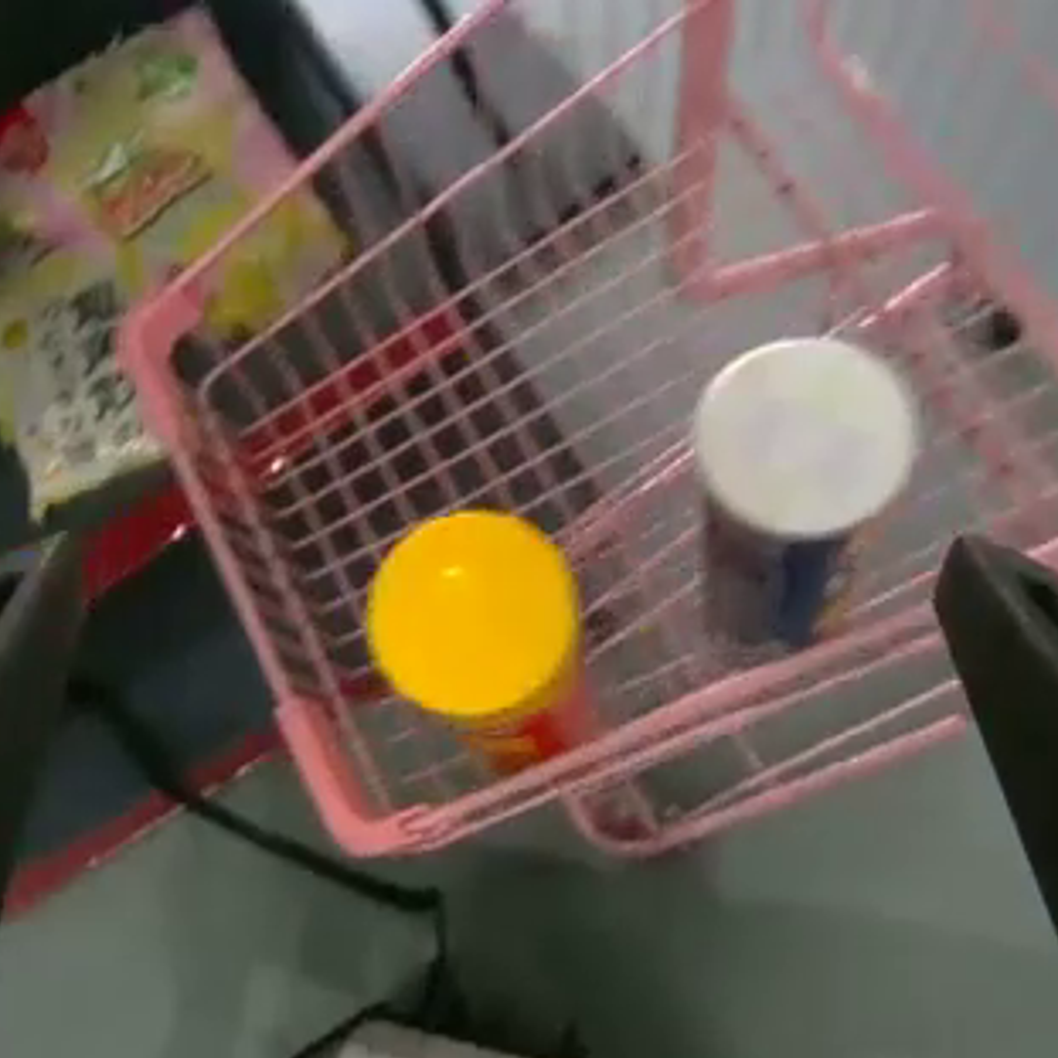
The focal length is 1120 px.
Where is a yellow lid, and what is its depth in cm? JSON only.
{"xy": [474, 614], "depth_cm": 35.9}
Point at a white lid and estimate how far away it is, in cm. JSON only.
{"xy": [801, 450], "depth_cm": 35.3}
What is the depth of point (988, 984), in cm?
94.5
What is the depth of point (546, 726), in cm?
39.1
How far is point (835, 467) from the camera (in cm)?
34.8
